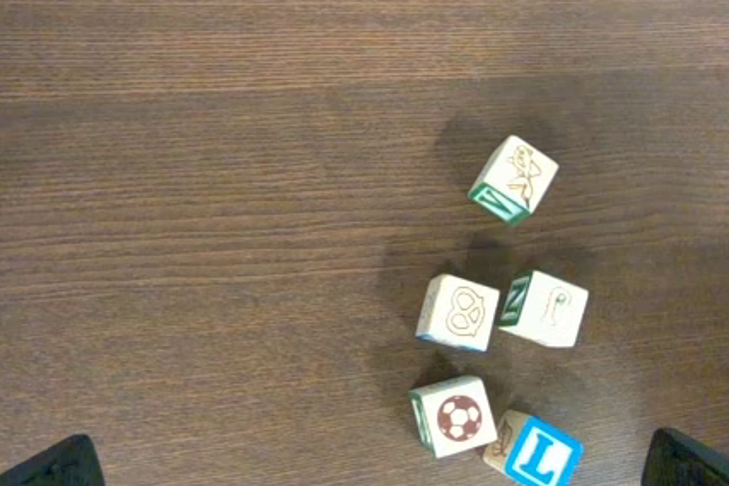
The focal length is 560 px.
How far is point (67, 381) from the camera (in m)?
0.27
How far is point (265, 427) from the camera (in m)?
0.28
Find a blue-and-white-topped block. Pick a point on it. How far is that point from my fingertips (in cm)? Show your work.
Where the fingertips would meet: pixel (372, 463), depth ≈ 9.5 cm
Blue-and-white-topped block: pixel (533, 452), depth ≈ 25.8 cm
Forward = object depth - fingertip depth = 25.8 - 9.5 = 16.3 cm
Right of the fingertips ≈ 7.4 cm
Down from the fingertips ≈ 5.3 cm
Total distance = sqrt(forward^2 + right^2 + down^2) = sqrt(16.3^2 + 7.4^2 + 5.3^2) = 18.7 cm
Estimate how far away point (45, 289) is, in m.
0.27
